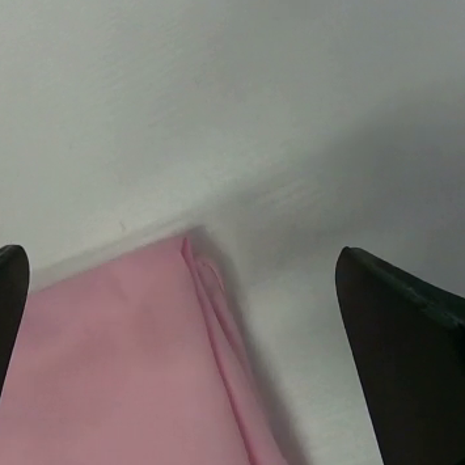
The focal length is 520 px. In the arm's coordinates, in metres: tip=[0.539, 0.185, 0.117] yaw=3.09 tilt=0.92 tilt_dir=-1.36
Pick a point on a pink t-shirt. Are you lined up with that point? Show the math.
Pink t-shirt: at (119, 384)
Where the gripper would land if lowered straight down: (244, 226)
Error right in the picture ≈ -0.063 m
Error up in the picture ≈ -0.083 m
Picture right, in the arm's axes = (cos(yaw), sin(yaw)) = (cos(3.09), sin(3.09)) = (-0.999, 0.052)
Picture up, in the arm's axes = (-sin(yaw), cos(yaw)) = (-0.052, -0.999)
Move = error right · picture right + error up · picture up = -0.063 · (-0.999, 0.052) + (-0.083) · (-0.052, -0.999) = (0.067, 0.080) m
Target = tip + move = (0.539, 0.185) + (0.067, 0.080) = (0.606, 0.265) m
Distance to move = √(0.067² + 0.080²) = 0.104 m
Lined up (within 0.02 m)? 0.104 ≥ 0.02, so no
